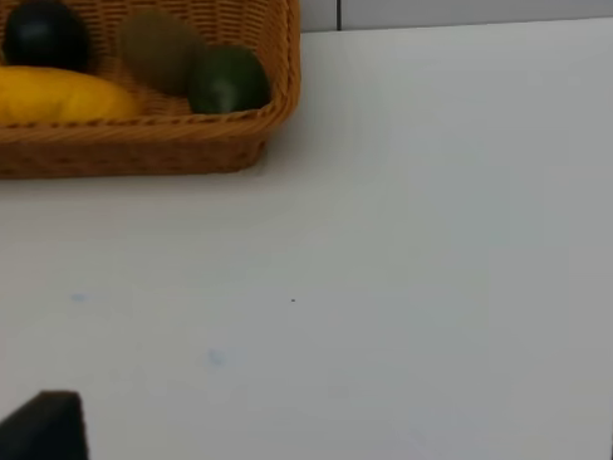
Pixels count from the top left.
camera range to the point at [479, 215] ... 0.478 metres
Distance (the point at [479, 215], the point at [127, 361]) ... 0.230 metres
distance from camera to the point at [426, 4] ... 0.624 metres
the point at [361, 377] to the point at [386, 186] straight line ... 0.150 metres
